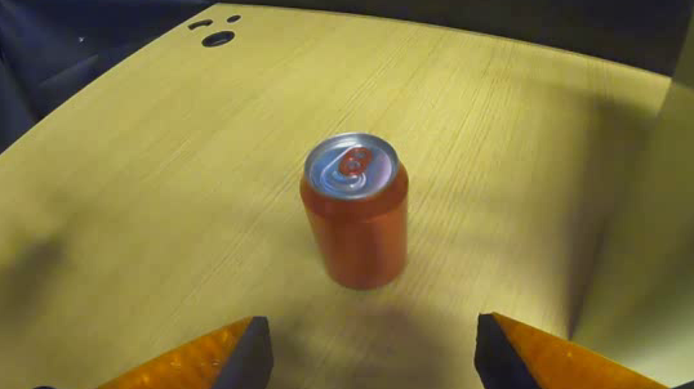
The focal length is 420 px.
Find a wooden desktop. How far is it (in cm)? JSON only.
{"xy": [147, 192], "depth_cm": 38.2}
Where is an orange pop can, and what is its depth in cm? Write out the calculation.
Pixel: (354, 211)
Opposite edges: (307, 211), (406, 211)
Span in the image = 406 - 307 = 99 px
True span ≈ 5.5 cm
Distance = focal length * true span / span in the image = 420 * 5.5 / 99 = 23.3 cm
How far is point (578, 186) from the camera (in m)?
0.338
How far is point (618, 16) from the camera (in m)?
0.408
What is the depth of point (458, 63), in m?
0.496
